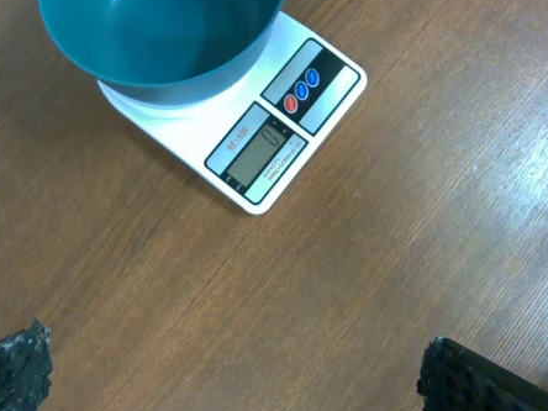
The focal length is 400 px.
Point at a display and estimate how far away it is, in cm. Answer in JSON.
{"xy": [268, 141], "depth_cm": 32.2}
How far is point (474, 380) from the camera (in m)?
0.079
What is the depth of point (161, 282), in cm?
32.3
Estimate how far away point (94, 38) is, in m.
0.306
